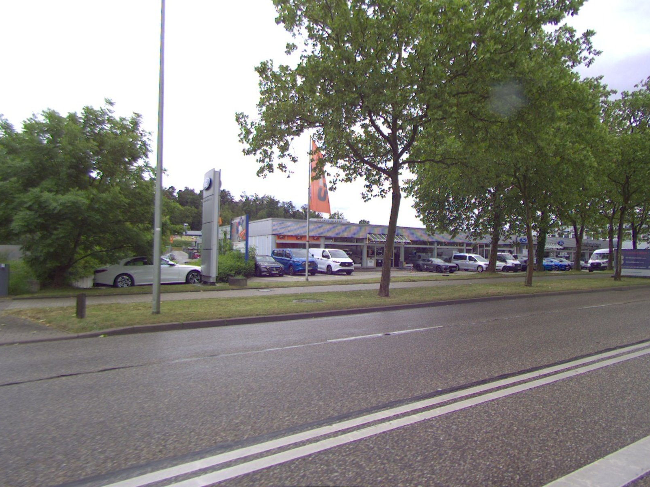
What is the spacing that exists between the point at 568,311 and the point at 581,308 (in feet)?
2.58

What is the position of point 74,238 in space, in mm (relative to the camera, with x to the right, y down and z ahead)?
(-9668, -208, 15518)

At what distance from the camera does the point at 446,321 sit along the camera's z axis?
9.04 metres

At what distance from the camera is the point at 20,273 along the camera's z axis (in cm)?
1596

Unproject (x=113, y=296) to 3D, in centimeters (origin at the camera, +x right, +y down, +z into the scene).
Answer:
(-666, 162, 1261)

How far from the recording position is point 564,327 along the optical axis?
26.4 feet

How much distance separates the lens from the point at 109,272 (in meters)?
16.9

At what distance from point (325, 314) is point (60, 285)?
1116cm

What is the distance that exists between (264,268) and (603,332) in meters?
22.1

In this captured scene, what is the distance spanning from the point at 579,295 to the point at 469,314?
7.55 meters

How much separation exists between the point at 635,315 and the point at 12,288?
1848cm

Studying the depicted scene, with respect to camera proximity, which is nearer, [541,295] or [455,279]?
[541,295]

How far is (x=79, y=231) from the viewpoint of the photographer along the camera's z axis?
1557cm

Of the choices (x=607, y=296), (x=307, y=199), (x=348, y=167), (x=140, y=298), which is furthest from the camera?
(x=307, y=199)

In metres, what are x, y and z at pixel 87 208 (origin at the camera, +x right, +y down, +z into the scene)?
(-7.85, -1.10, 13.26)

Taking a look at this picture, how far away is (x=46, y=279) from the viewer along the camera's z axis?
1545 centimetres

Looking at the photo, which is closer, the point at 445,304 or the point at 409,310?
the point at 409,310

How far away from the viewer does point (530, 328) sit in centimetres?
793

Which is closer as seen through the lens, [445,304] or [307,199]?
[445,304]

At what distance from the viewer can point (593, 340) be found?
21.9 feet

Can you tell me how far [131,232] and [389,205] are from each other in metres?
9.83

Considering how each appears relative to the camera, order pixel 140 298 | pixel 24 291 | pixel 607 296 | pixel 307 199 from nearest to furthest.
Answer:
pixel 140 298
pixel 24 291
pixel 607 296
pixel 307 199

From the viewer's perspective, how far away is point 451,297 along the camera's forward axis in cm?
1405
